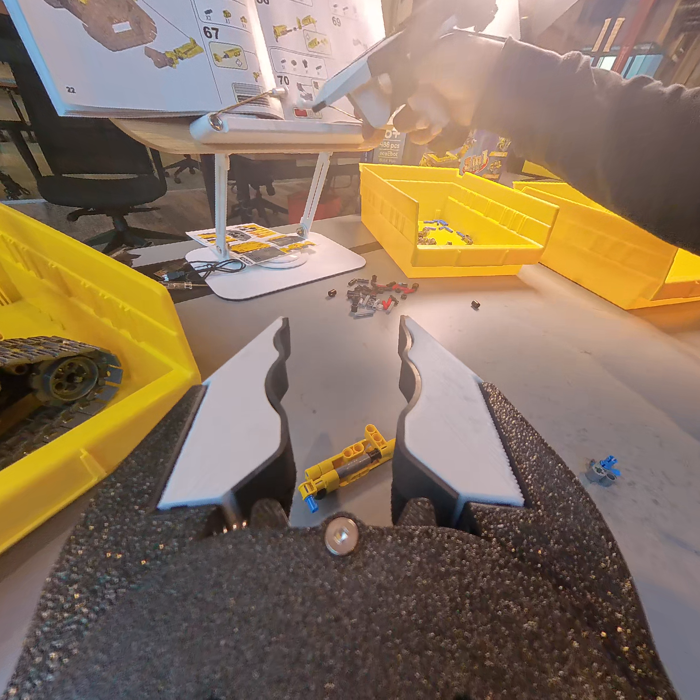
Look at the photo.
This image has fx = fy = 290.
Out of the surface at (505,34) and the blue pin at (312,503), which is closer in? Return JSON.
Answer: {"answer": "blue pin at (312,503)"}
Not the pixel distance, the real one: how far is the blue pin at (312,503) from the surface at (182,17)? Answer in centimetres. Return JSON.
Answer: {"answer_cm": 36.2}
Tell me how far into the scene the surface at (182,17) sits, measured from the camera. Answer in centimetres. Return JSON.
Answer: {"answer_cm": 22.5}
Quick one: depth of the yellow parts bin at (454,261)? Answer in centimetres. Return JSON.
Answer: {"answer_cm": 40.2}
In terms of distance to the camera, which is greater: the surface at (230,53) or the surface at (588,353)? Return JSON.
Answer: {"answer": "surface at (588,353)"}
How far does the white stand at (280,132) lie from the point of view of this shot? Answer in centimetres. Return JSON.
Answer: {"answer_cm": 28.9}
